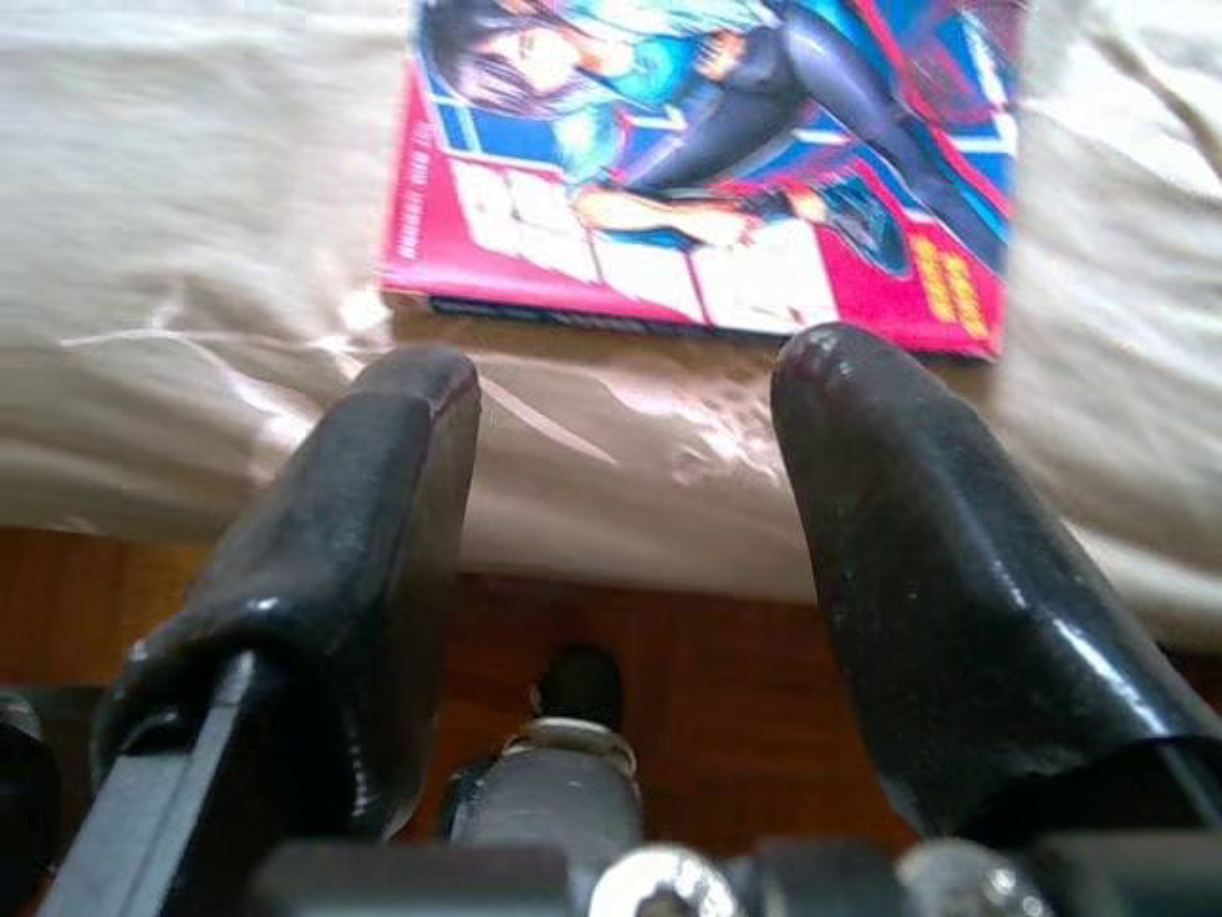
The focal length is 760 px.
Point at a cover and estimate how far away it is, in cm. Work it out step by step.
Pixel: (745, 167)
Endpoints: (403, 136), (1009, 179)
Span in the image = √((1009 − 403)² + (179 − 136)²) = 608 px
Real span ≈ 21.0 cm
Distance from the camera = focal length × real span / span in the image = 760 × 21.0 / 608 = 26.2 cm
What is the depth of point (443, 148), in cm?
26.2
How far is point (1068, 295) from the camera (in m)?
0.257
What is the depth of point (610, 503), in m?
0.271
